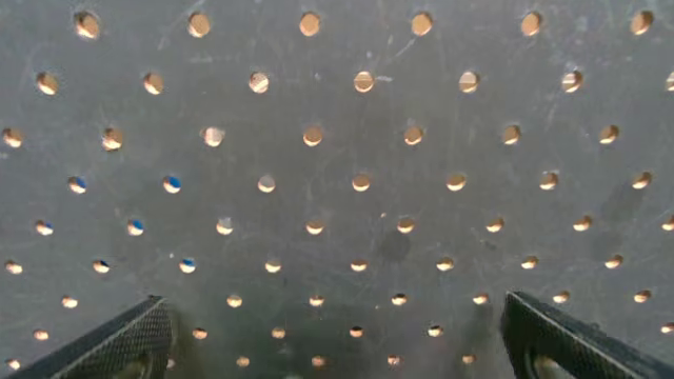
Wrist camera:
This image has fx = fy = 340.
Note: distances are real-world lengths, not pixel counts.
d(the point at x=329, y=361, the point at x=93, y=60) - 11.0 cm
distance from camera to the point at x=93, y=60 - 8.0 cm
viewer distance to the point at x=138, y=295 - 10.4 cm
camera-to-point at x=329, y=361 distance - 11.5 cm
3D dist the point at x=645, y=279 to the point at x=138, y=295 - 15.7 cm
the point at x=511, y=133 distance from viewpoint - 8.8 cm
